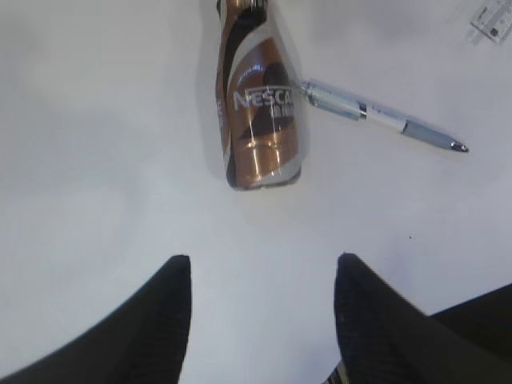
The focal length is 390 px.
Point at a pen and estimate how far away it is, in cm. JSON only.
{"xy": [337, 102], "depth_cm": 31.5}
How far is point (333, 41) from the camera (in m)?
0.318
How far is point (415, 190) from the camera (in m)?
0.328
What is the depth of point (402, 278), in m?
0.337
